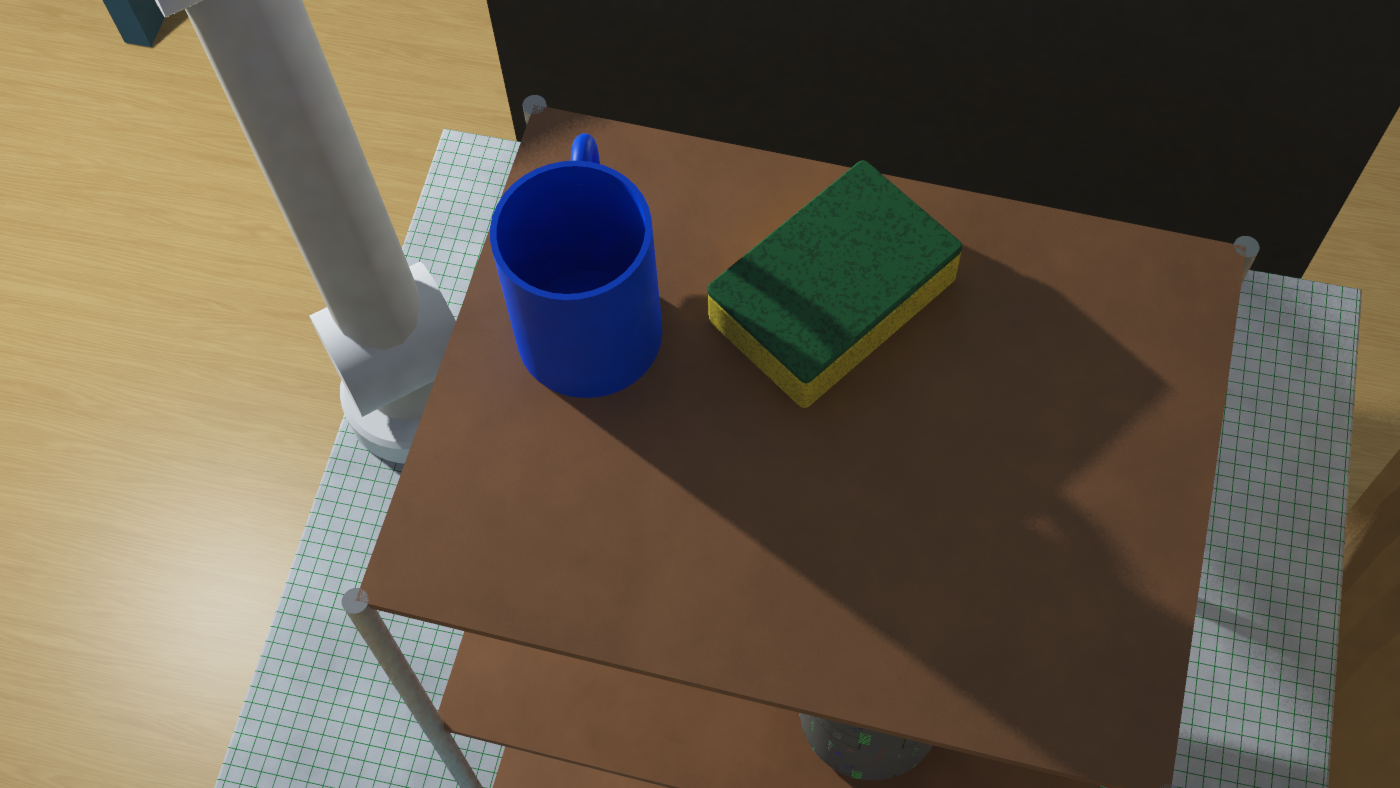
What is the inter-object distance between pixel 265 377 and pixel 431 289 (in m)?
0.937

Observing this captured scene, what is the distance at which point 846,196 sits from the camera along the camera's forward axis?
84.8 centimetres

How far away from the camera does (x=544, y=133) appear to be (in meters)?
0.910

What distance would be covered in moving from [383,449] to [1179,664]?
69.2 cm

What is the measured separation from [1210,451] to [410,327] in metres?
0.589

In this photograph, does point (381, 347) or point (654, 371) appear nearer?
point (654, 371)

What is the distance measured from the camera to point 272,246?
2165 mm

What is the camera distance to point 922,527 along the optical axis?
0.806 m

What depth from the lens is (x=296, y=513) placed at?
2005 millimetres

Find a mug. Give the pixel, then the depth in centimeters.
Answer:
(573, 253), 85.1 centimeters

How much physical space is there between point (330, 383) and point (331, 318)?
0.893 metres

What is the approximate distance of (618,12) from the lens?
4.956 ft

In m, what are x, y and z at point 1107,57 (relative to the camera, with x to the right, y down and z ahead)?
(0.335, -0.277, 1.418)

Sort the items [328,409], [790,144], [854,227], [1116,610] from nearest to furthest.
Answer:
[1116,610] → [854,227] → [790,144] → [328,409]

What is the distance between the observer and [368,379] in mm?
1201

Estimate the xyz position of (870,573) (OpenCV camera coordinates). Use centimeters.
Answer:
(7.9, 8.3, 79.7)

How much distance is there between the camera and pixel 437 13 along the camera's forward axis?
7.611 feet
